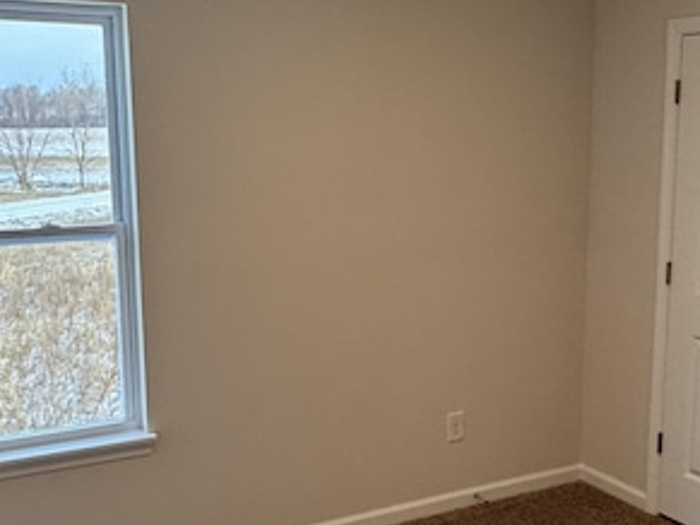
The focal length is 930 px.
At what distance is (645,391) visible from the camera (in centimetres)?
378

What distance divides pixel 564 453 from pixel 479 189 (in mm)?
1315

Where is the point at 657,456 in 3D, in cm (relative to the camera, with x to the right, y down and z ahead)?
(128, 81, 373)

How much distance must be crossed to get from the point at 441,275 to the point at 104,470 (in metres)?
1.45

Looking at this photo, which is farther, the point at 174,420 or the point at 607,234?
the point at 607,234

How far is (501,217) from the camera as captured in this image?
3800 mm

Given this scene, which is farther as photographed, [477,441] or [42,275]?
[477,441]

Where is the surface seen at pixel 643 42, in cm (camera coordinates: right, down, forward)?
(118, -88, 365)

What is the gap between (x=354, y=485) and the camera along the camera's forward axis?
3669mm

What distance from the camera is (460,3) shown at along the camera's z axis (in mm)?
3591

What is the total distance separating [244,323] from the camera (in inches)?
132

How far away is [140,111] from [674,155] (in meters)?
2.00

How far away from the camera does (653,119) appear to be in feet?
11.9

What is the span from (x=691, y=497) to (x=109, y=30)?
109 inches

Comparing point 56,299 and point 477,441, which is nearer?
point 56,299

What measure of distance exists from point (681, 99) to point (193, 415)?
2.17 meters

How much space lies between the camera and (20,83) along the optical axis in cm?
305

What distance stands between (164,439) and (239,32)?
1.43 m

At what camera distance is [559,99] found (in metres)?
3.85

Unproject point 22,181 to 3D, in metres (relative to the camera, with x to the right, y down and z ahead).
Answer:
(-1.04, -0.25, 3.08)

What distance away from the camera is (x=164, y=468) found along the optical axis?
330 centimetres
